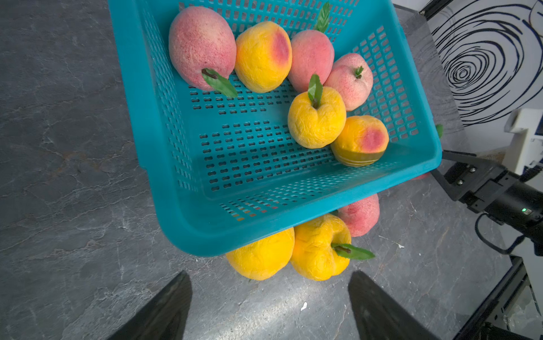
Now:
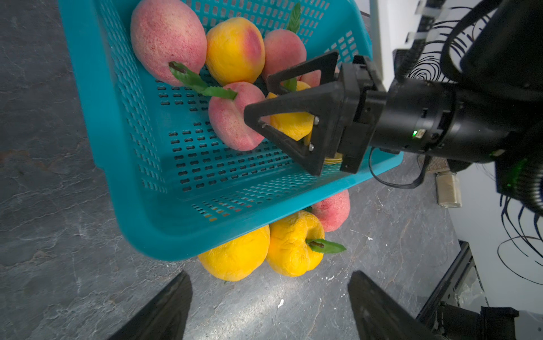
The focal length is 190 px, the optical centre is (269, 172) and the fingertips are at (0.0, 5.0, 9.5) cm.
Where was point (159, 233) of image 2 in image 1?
[191, 229]
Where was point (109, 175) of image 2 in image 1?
[151, 175]
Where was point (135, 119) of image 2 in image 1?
[171, 123]
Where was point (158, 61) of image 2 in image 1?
[192, 69]
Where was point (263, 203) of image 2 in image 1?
[288, 205]
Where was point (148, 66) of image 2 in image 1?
[183, 74]
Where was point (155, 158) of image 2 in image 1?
[187, 159]
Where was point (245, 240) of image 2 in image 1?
[270, 241]
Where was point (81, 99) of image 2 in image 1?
[129, 106]
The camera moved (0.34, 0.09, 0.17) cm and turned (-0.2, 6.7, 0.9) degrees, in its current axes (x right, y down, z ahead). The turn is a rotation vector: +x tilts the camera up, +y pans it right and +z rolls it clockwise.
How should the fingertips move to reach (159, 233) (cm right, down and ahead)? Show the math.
Match in image 1: (191, 229)
Lens distortion: small
With the camera's turn undone = (191, 229) rotated by (0.2, -6.7, -0.9) degrees = (165, 233)
Disparity in x = 165 − 159 = 6 px, too small to triangulate
Estimated depth ≈ 11.3 cm
Right of the camera ≈ -6.5 cm
Down from the camera ≈ 3.4 cm
Offset = (right, down, depth) − fingertips = (-6.5, 3.4, 11.3) − (0.0, 5.0, 9.5) = (-6.5, -1.6, 1.8) cm
Would closing now pinch that exact spot? no
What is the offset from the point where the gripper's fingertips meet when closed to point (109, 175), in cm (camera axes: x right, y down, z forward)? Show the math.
Match in image 1: (151, 175)
Lens distortion: small
With the camera's turn undone = (151, 175) rotated by (0.2, -6.7, -0.9) degrees = (118, 177)
Disparity in x = 118 − 109 = 9 px, too small to triangulate
Estimated depth ≈ 10.7 cm
Right of the camera = (x − centre x) × depth / focal length = (109 − 269) × 10.7 / 190 = -9.0 cm
Down from the camera = (y − centre y) × depth / focal length = (175 − 172) × 10.7 / 190 = 0.2 cm
Offset = (right, down, depth) − fingertips = (-9.0, 0.2, 10.7) − (0.0, 5.0, 9.5) = (-9.0, -4.8, 1.2) cm
Would closing now pinch that exact spot? no
